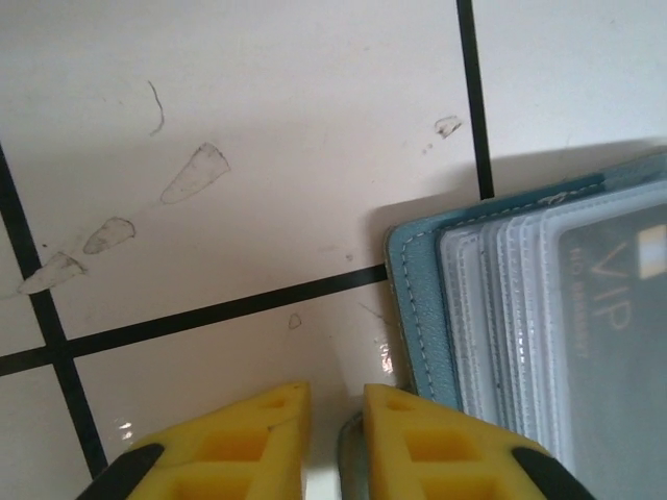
Prompt: Work out how the tool tip must move in its own frame to touch the dark credit card at x=615, y=314. Tell me briefly.
Response: About 0.063 m right, 0.019 m up and 0.008 m forward.

